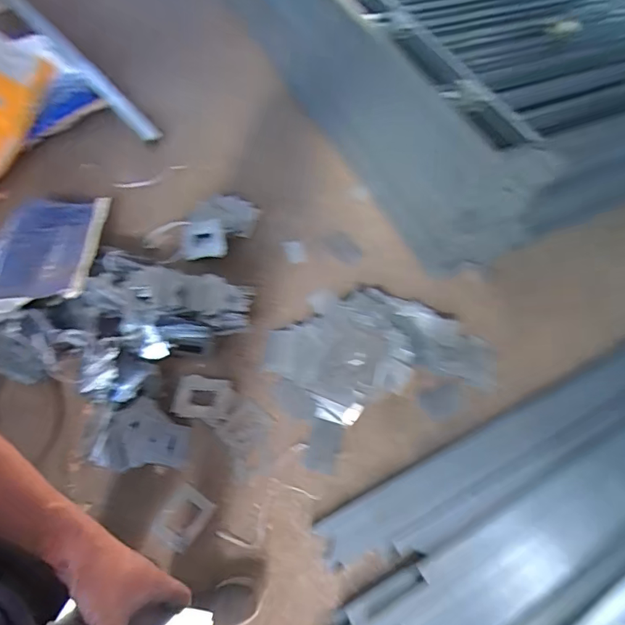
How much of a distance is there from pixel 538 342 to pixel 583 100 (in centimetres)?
89.8

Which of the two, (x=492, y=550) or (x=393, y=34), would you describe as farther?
(x=393, y=34)

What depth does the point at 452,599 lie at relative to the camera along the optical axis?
116.9cm

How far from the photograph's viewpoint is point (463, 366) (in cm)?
153.9

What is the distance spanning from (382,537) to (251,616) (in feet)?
1.29

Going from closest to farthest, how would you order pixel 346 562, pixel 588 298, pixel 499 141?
pixel 346 562
pixel 499 141
pixel 588 298

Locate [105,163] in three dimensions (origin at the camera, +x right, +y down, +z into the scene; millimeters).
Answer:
(-861, -619, 1822)

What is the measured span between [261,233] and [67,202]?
0.75 metres

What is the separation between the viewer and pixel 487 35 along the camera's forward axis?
177.7 centimetres

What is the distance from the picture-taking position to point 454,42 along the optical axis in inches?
71.31

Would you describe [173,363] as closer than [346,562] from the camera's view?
No

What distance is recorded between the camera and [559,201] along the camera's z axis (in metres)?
1.73

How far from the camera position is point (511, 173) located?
4.771ft

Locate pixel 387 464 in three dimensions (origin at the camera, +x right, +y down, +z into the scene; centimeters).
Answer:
(22.7, 46.3, 136.9)

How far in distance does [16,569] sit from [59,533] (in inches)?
7.83

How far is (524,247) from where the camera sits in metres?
1.69

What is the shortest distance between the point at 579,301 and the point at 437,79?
976 millimetres

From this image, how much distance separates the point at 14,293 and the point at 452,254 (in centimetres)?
150.9

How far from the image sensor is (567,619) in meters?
1.16

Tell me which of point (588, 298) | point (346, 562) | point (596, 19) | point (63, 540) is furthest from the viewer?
point (596, 19)

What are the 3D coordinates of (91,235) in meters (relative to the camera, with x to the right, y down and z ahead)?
(-0.777, -0.271, 1.541)

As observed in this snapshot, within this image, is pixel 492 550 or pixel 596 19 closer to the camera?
pixel 492 550

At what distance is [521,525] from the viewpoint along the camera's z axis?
128.0cm
